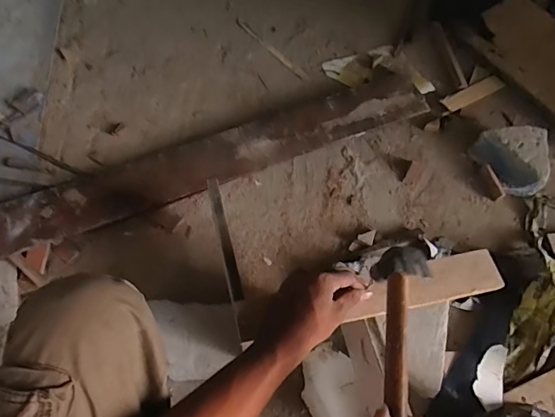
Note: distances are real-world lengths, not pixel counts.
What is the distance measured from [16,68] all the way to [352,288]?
39.08 inches

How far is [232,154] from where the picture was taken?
0.857 metres

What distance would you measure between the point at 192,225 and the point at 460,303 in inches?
20.13

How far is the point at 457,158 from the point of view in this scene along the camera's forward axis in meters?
0.923

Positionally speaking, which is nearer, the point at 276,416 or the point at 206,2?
the point at 276,416

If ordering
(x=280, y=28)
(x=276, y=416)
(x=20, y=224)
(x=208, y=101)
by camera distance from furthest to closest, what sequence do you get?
(x=280, y=28) > (x=208, y=101) > (x=20, y=224) > (x=276, y=416)

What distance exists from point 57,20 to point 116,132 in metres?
0.474

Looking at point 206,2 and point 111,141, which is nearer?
point 111,141

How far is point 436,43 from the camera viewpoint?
3.476ft

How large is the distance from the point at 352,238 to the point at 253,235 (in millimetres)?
195

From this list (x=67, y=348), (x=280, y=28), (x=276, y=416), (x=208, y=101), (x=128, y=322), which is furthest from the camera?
(x=280, y=28)

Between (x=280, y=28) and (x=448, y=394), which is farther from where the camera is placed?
(x=280, y=28)

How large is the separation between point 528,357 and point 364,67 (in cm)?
69.2

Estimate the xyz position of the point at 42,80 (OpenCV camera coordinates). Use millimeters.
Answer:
(-583, -317, 983)

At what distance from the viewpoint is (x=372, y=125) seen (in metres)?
0.919

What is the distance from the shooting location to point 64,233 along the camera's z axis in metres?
0.749

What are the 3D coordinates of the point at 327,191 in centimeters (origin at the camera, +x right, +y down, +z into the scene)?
(10.3, -3.5, 86.9)

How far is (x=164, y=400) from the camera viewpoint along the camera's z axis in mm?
352

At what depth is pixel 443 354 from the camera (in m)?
0.664

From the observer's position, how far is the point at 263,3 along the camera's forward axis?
45.20 inches

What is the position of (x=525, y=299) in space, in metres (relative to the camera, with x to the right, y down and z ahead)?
(0.419, 0.154, 0.741)

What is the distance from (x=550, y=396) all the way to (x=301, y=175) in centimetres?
56.4

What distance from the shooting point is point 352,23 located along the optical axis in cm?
110.9
